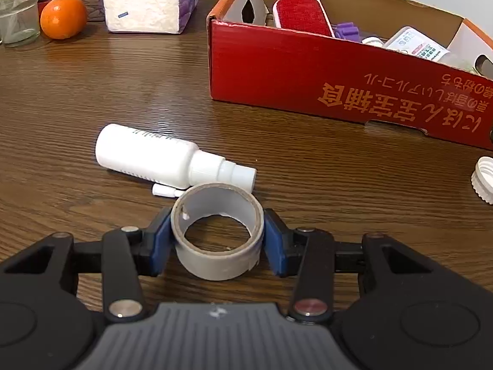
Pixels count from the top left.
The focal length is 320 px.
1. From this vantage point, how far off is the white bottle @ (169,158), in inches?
6.8 in from the camera.
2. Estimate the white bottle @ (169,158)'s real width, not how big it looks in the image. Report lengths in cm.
Somewhere near 2.8 cm.
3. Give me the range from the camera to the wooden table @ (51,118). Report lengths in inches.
About 9.5 in from the camera.
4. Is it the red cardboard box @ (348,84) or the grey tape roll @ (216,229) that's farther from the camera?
The red cardboard box, I'd say.
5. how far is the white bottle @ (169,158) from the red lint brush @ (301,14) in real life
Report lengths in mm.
Straight line: 209 mm.
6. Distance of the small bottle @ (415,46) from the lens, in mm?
About 244 mm from the camera.
